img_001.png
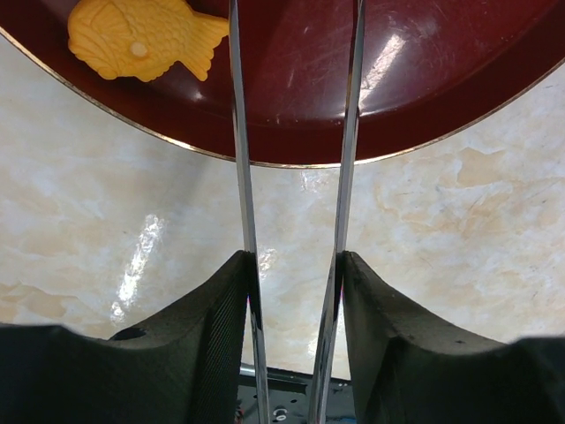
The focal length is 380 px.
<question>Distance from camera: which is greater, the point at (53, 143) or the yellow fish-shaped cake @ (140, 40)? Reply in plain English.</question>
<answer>The point at (53, 143) is farther.</answer>
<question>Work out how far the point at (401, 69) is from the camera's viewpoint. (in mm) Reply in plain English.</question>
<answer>It's 189mm away.</answer>
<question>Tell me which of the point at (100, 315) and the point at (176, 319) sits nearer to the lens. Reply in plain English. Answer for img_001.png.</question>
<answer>It looks like the point at (176, 319) is nearer.</answer>
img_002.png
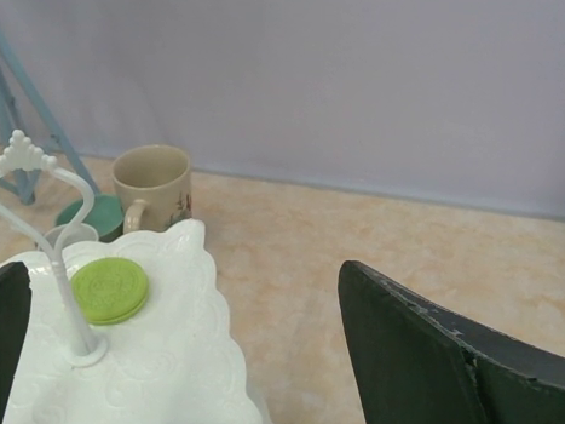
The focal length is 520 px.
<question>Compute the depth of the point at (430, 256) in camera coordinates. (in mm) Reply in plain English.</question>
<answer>Roughly 690mm from the viewpoint.</answer>
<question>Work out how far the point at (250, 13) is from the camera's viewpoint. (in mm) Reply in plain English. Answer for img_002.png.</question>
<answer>That's 692mm.</answer>
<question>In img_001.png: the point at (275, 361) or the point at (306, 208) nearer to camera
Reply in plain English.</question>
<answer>The closer one is the point at (306, 208).</answer>
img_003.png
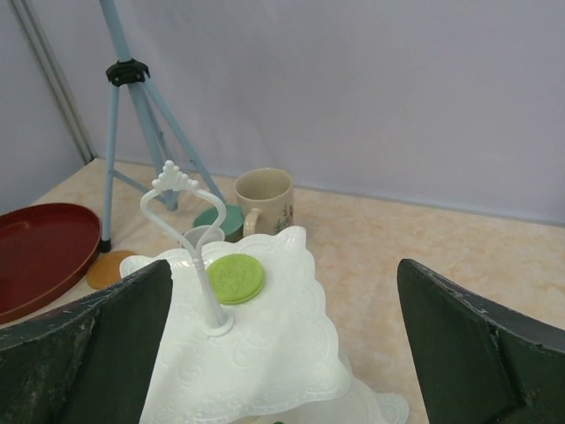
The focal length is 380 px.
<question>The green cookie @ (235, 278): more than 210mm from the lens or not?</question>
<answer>yes</answer>
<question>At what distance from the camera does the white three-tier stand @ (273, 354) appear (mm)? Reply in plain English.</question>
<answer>The depth is 230mm.</answer>
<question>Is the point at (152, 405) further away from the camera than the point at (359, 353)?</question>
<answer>no</answer>
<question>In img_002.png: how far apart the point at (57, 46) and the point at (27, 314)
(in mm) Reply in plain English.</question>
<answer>I'd say 755mm.</answer>
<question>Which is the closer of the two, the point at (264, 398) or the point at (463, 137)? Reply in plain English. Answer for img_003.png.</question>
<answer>That would be the point at (264, 398).</answer>
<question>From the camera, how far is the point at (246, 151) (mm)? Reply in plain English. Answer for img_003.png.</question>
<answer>Roughly 861mm from the viewpoint.</answer>
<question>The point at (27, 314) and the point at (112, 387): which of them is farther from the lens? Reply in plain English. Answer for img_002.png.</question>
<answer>That's the point at (112, 387).</answer>
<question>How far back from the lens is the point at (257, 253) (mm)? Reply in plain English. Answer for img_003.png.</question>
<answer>Somewhere near 300mm.</answer>
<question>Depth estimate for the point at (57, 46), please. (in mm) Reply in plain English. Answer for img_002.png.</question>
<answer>Its depth is about 771mm.</answer>
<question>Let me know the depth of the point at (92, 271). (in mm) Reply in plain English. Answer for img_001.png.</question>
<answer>Roughly 252mm.</answer>
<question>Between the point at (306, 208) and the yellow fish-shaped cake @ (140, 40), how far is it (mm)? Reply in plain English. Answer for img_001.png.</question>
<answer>The distance is about 132mm.</answer>
